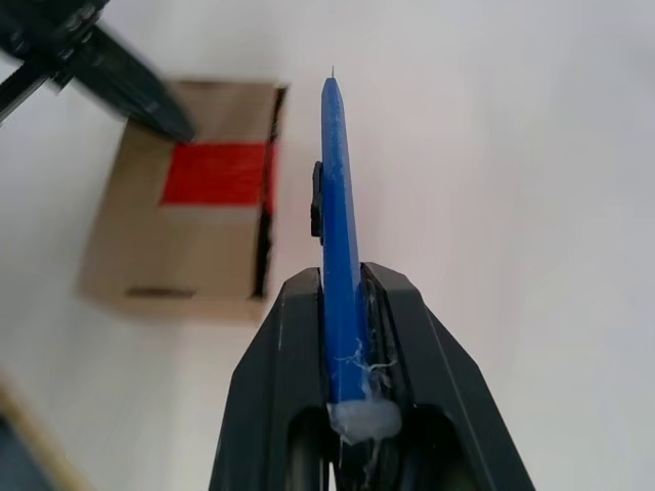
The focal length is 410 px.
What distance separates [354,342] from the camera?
6.6 cm

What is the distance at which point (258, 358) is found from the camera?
6.3cm

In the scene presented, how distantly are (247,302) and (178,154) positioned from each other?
0.085 metres

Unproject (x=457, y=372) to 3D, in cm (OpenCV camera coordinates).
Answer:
(2.1, 2.0, 6.1)

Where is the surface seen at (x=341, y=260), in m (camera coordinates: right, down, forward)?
(0.004, 0.003, 0.082)

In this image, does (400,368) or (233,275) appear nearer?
(400,368)

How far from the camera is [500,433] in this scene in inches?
2.17

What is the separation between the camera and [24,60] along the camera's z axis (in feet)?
0.578

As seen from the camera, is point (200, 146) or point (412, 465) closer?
point (412, 465)

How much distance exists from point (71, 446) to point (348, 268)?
210 millimetres

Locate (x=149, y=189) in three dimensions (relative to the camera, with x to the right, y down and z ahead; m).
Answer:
(-0.082, -0.027, 0.194)

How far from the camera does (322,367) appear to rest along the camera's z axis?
6.3 cm

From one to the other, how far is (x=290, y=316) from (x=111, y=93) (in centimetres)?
17.0

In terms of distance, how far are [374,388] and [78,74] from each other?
193mm

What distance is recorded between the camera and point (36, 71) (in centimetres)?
17.6

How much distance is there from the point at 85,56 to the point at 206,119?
58mm

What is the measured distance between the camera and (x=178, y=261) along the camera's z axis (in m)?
0.177

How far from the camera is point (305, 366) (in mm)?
61

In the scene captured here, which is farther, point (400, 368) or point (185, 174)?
point (185, 174)

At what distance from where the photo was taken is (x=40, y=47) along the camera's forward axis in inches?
6.45
